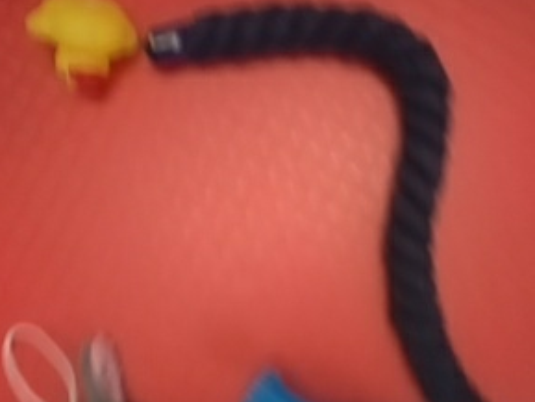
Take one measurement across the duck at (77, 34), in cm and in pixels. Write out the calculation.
True span ≈ 2.6 cm
Opposite edges: (54, 52), (117, 6)
Span in pixels = √((117 - 54)² + (52 - 6)²) = 78 px
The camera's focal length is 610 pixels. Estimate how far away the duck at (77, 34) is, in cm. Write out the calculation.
Distance from the camera = focal length · true span / span in pixels = 610 · 2.6 / 78 = 20.3 cm
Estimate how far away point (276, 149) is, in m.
0.218
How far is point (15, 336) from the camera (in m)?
0.219
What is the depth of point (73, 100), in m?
0.214
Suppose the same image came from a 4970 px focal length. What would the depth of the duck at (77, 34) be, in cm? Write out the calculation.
Distance from the camera = focal length · true span / span in pixels = 4970 · 2.6 / 78 = 165.7 cm
